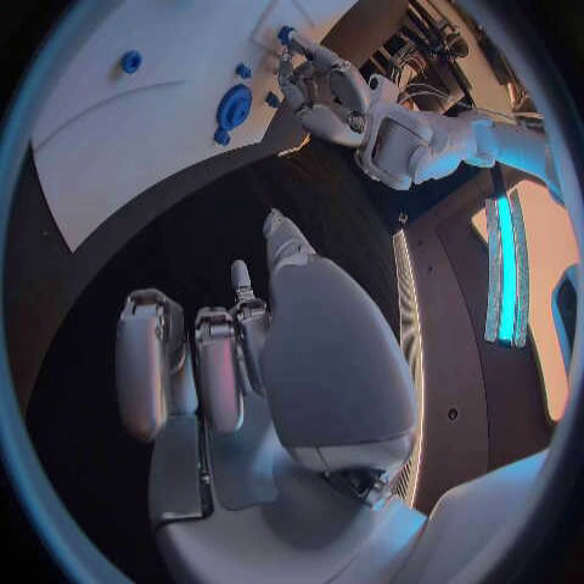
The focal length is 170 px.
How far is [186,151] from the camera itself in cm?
17.2

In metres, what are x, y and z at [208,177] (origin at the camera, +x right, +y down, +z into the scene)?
(-0.158, -0.185, 0.277)

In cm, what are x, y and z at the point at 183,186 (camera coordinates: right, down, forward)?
(-18.0, -14.6, 22.8)

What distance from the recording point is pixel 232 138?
23.9 cm

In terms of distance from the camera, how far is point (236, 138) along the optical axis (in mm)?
248

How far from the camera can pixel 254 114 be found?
9.14 inches

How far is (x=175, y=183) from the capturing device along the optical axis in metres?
0.206

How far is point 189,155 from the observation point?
18.1 cm

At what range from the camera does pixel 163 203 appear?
0.687 feet

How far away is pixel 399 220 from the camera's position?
7.158 ft

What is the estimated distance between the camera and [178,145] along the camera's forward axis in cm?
15.1
